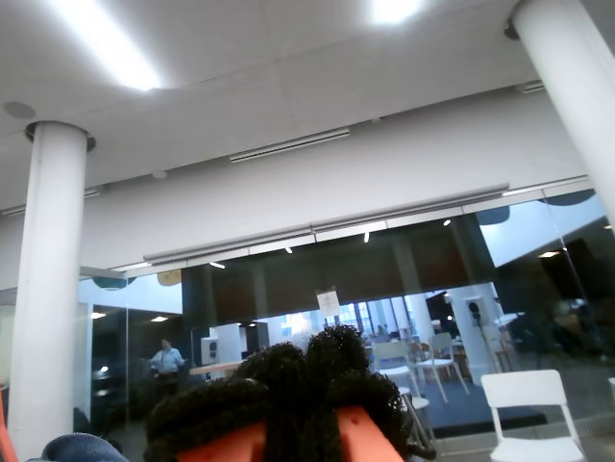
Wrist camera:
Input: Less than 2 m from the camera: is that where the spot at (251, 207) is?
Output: nope
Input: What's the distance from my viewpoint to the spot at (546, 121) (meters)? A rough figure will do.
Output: The spot at (546, 121) sits about 2.77 m away.
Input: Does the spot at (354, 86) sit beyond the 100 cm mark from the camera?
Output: yep
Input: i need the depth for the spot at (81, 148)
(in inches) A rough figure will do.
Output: It's 103 in away.
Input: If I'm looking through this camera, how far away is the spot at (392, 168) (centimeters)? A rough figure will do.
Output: I'd say 296 cm.
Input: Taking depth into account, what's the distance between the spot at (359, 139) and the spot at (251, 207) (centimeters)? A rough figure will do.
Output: About 122 cm, straight-line.
